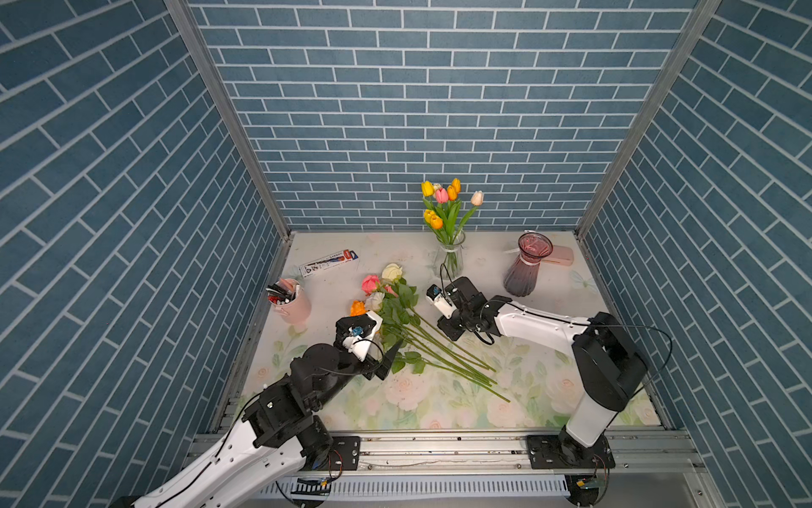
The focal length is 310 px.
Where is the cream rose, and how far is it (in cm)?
(391, 270), 106.0 cm
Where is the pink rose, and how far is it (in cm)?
(368, 284), 100.1 cm
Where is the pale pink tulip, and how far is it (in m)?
(477, 200), 0.935 m
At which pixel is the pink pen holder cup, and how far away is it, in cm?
(292, 300), 89.5 cm
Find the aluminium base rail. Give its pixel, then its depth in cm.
(399, 470), 73.7 cm
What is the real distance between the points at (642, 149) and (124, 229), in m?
1.314
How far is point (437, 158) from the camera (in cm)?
102.1
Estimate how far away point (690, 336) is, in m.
0.774
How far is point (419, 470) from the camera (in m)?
0.736
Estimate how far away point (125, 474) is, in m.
0.589
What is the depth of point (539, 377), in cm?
87.9
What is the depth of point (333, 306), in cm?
101.7
